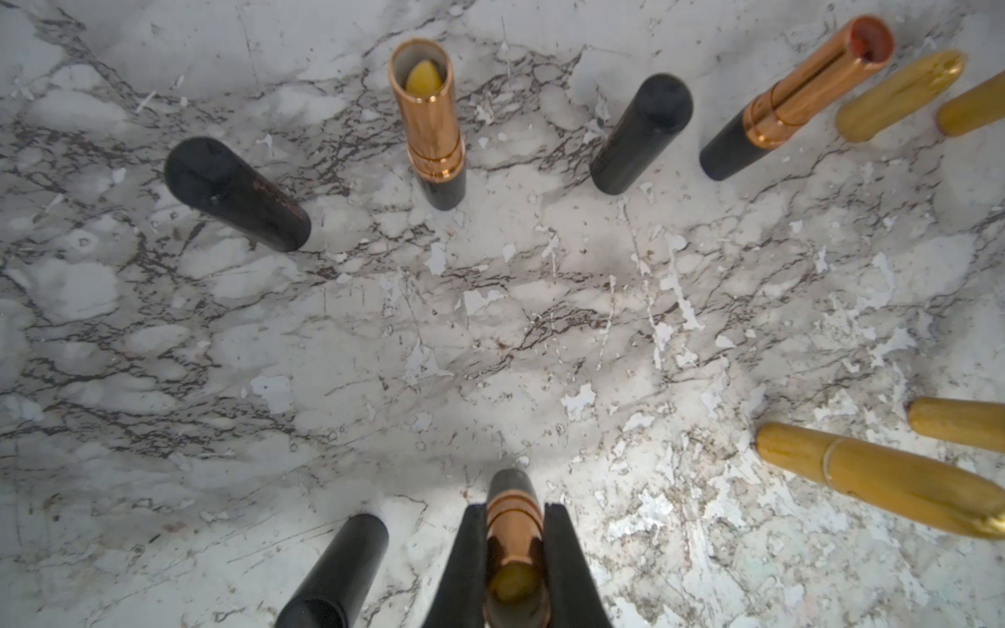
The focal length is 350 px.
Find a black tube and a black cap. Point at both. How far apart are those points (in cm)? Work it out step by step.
Black tube: at (211, 179), depth ≈ 9.9 cm
Black cap: at (661, 108), depth ≈ 11.6 cm
Difference in the image plane ≈ 13.7 cm
Depth difference = 11.6 − 9.9 = 1.7 cm
Total distance = √(difference in the image plane² + depth difference²) = √(13.7² + 1.7²) = 13.8 cm
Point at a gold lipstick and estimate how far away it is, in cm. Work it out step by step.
Position in the image: (912, 485)
Edges: (874, 505), (893, 449)
Size in the image = √((893 − 874)² + (505 − 449)²) = 59 px
Actual size ≈ 1.8 cm
Depth = focal length × actual size ÷ size in the image = 350 × 1.8 ÷ 59 = 10.7 cm
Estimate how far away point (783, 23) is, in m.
0.174
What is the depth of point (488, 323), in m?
0.150
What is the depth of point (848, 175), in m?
0.172
